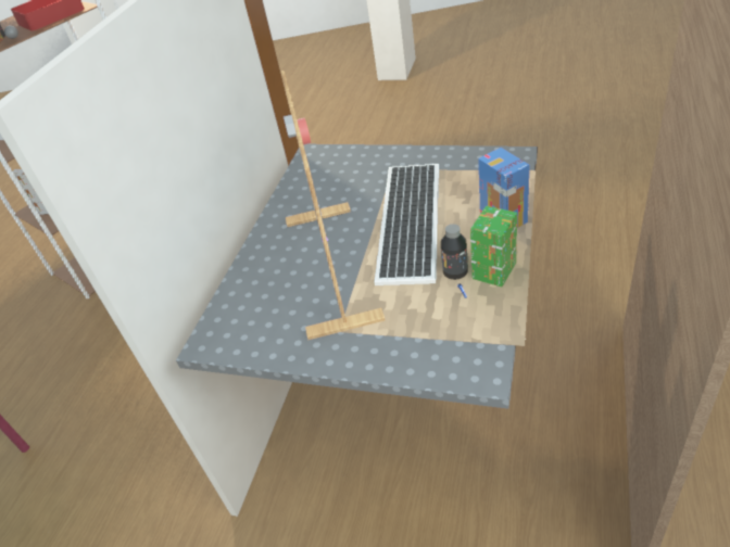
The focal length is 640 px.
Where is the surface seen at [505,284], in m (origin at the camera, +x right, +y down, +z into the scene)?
(0.291, 0.023, 1.320)

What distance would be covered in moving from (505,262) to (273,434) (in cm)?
101.1

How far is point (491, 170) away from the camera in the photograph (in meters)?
1.370

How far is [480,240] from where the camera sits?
4.132ft

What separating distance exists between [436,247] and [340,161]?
1.579ft

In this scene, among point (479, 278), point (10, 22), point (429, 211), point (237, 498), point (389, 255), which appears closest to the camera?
point (479, 278)

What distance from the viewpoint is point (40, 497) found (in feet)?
6.260

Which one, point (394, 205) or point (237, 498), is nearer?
point (394, 205)

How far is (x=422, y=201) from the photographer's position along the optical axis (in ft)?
5.059

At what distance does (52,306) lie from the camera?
254.9cm

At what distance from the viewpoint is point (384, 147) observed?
1780 mm

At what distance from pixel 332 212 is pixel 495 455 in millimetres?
828

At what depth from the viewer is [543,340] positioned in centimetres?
206.5

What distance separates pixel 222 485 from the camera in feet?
5.488

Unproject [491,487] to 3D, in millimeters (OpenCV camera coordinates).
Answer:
(342, 578, 1724)

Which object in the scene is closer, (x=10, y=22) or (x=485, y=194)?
(x=485, y=194)

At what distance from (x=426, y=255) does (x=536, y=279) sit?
3.265 feet

